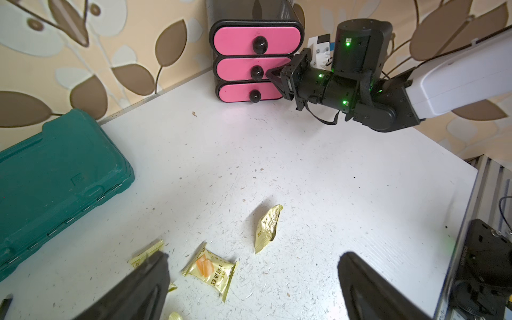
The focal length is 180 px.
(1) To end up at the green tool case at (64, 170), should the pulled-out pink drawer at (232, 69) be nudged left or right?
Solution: left
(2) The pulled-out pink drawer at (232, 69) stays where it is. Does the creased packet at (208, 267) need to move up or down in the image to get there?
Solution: up
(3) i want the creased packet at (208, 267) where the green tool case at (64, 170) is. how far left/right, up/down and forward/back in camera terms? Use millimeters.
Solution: left: 245, up: 142, forward: 15
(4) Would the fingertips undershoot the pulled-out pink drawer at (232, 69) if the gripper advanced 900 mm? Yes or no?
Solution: no
